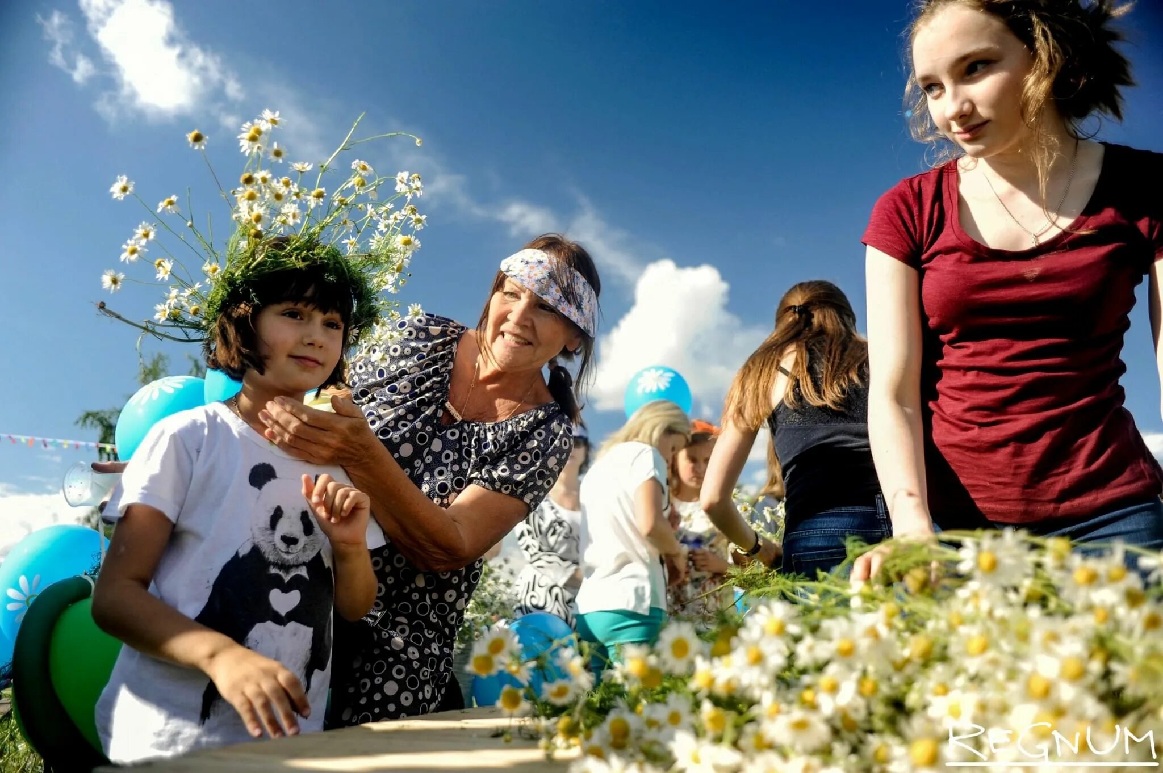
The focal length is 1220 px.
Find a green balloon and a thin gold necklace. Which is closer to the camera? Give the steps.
Green balloon: pixel (80, 665), depth: about 158.8 cm
Thin gold necklace: pixel (1056, 209), depth: about 138.9 cm
Comparison: 138.9 < 158.8
Closer: thin gold necklace
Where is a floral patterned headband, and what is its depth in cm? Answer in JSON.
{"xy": [550, 290], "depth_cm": 188.5}
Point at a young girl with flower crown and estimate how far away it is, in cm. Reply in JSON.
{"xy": [242, 494], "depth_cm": 147.6}
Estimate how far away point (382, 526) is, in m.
1.617
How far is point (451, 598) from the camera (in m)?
1.730
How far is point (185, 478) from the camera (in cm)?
145.8
